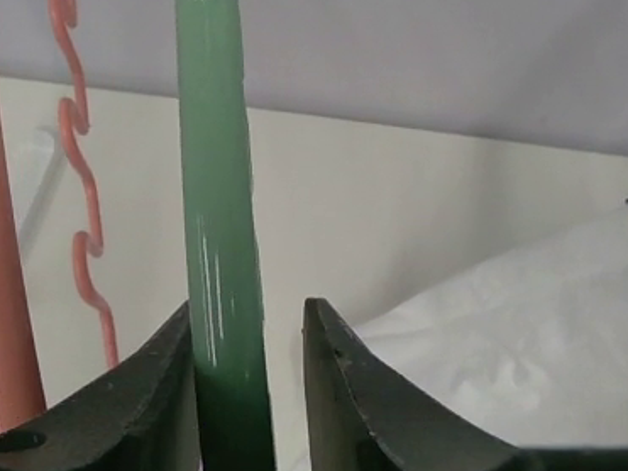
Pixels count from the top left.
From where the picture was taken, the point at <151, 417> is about 8.0 cm away.
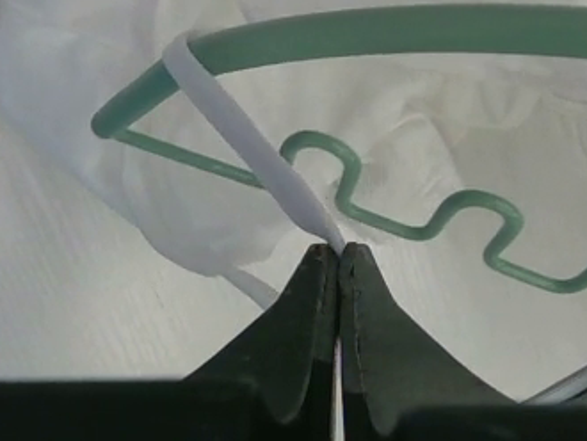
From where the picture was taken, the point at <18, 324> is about 28.5 cm away.
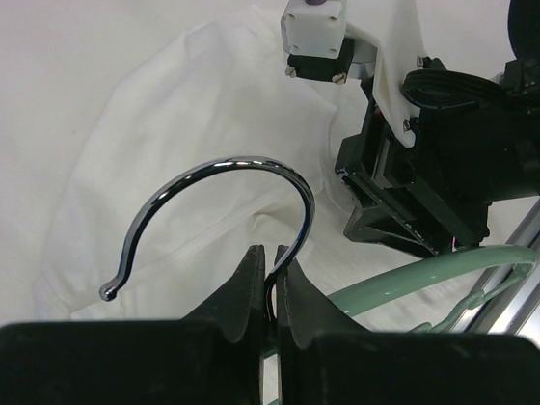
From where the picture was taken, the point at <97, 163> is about 28.2 cm away.
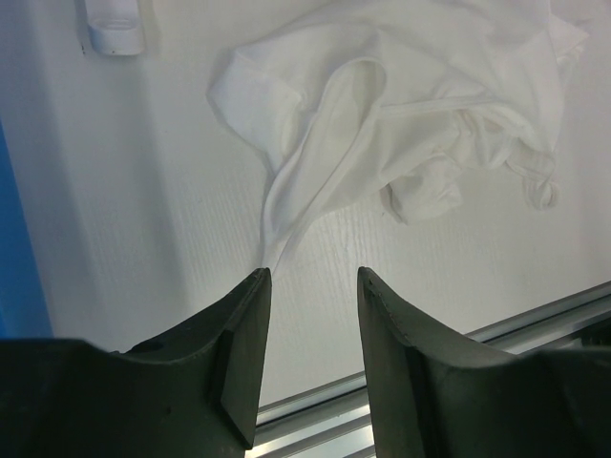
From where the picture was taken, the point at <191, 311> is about 26.8 cm away.
